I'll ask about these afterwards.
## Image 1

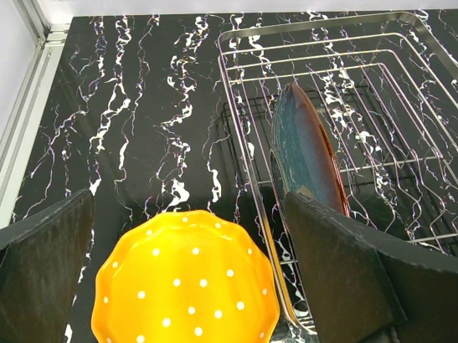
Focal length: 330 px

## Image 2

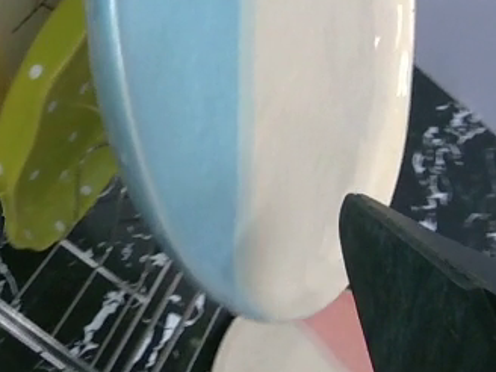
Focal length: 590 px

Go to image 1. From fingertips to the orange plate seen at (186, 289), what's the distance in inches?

Approximately 9.6 inches.

